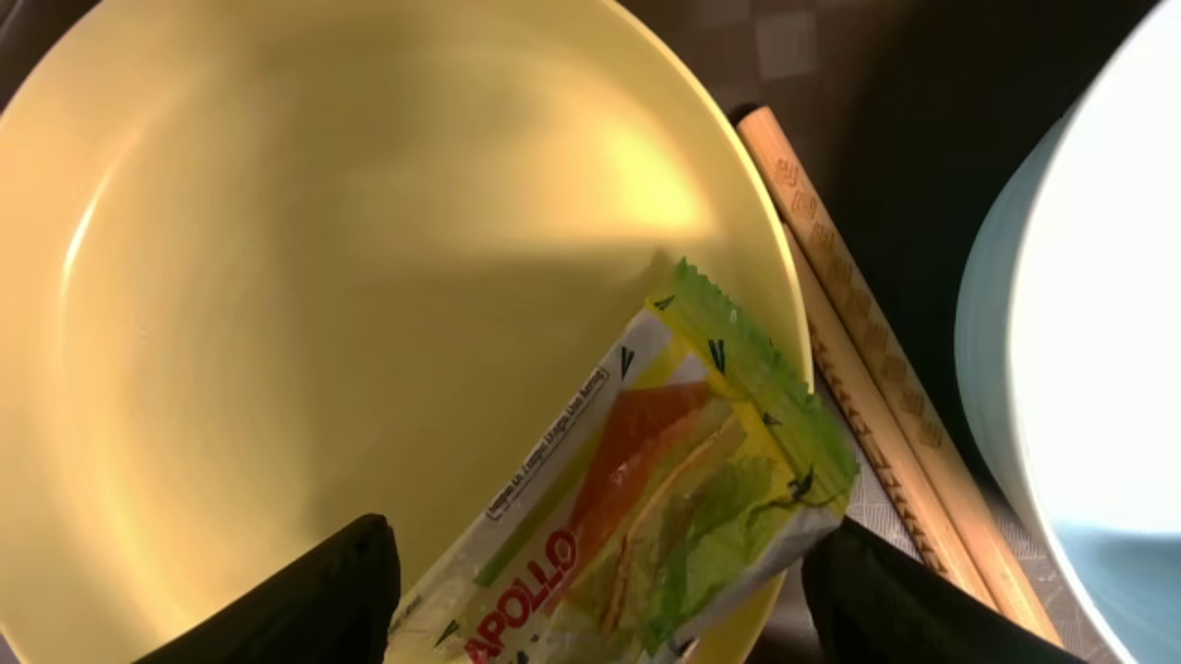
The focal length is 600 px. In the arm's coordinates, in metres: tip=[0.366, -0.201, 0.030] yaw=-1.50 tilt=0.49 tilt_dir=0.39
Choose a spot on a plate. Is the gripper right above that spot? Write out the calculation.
Plate: at (355, 201)
Going straight down, the gripper lands at: (601, 522)
Offset right in the image ≈ -0.061 m
Offset up in the image ≈ 0.063 m
Image right, in the arm's axes = (cos(yaw), sin(yaw)) = (cos(-1.50), sin(-1.50)) = (0.071, -0.997)
Image up, in the arm's axes = (-sin(yaw), cos(yaw)) = (0.997, 0.071)
Move = offset right × image right + offset up × image up = -0.061 × (0.071, -0.997) + 0.063 × (0.997, 0.071) = (0.058, 0.065) m
Goal = tip + move = (0.366, -0.201) + (0.058, 0.065) = (0.424, -0.136) m
Distance to move = √(0.058² + 0.065²) = 0.087 m
Lined up (within 0.02 m)? 0.087 ≥ 0.02, so no
